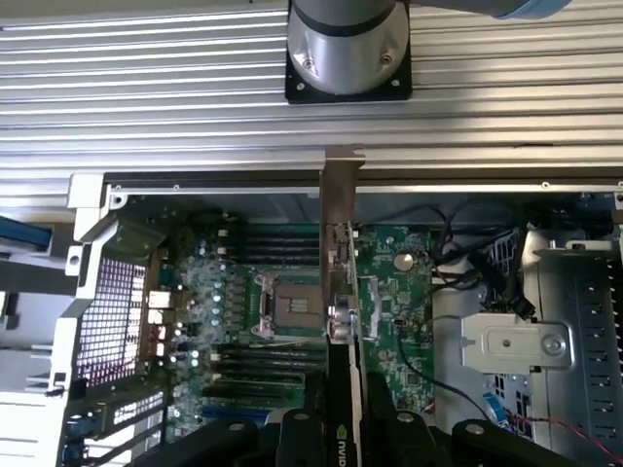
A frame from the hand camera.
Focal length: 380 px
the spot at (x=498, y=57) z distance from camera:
472 mm.
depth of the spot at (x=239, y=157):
488 mm.
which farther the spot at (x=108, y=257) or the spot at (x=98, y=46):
The spot at (x=98, y=46).
